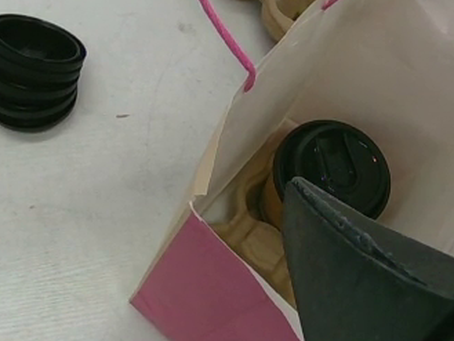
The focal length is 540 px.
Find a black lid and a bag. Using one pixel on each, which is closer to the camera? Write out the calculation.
Black lid: at (326, 152), depth ≈ 40.2 cm
Bag: at (411, 55), depth ≈ 34.6 cm
Compare the depths: 34.6 < 40.2
Closer: bag
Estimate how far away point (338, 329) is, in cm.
10.3
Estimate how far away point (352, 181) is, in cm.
39.5
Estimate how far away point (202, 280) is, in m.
0.271
